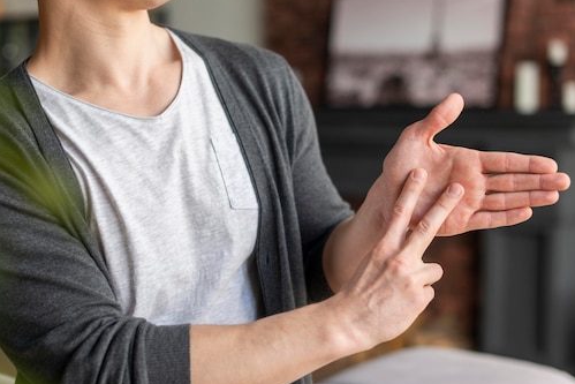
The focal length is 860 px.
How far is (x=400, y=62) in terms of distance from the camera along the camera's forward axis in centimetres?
439

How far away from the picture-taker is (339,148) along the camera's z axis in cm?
442

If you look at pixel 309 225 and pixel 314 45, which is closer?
pixel 309 225

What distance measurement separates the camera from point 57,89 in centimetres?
105

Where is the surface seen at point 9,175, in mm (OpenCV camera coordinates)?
(-297, -17, 913)

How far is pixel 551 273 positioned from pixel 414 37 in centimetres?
135

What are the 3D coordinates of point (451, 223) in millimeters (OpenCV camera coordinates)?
(193, 37, 1021)

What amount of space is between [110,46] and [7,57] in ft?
18.8

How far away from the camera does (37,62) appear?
1068mm

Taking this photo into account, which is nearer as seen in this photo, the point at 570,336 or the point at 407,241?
the point at 407,241

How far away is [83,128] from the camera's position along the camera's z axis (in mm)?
1029

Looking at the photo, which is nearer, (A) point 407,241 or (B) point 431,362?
(A) point 407,241

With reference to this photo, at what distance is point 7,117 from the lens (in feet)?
3.23

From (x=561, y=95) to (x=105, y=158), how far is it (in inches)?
130

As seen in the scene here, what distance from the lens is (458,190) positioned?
37.9 inches

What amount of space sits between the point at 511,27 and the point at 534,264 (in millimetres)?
1128

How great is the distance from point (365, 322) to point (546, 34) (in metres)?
3.46

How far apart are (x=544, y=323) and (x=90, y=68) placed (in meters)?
3.26

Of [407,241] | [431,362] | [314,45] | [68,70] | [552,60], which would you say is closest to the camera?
[407,241]

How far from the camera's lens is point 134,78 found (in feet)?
3.59

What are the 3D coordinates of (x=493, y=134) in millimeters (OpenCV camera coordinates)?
(940, -263, 3947)

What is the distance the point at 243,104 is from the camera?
3.74 feet

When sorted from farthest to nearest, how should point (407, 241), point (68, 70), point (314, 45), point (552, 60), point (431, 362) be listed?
point (314, 45) > point (552, 60) > point (431, 362) > point (68, 70) > point (407, 241)
